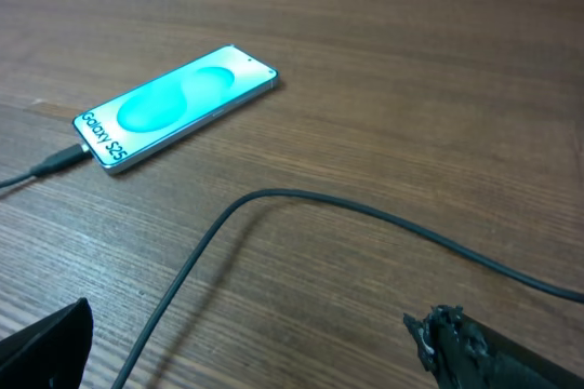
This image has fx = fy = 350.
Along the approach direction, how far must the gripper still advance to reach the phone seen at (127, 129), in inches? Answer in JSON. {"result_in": 6.4}
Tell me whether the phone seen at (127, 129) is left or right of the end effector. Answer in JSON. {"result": "left"}
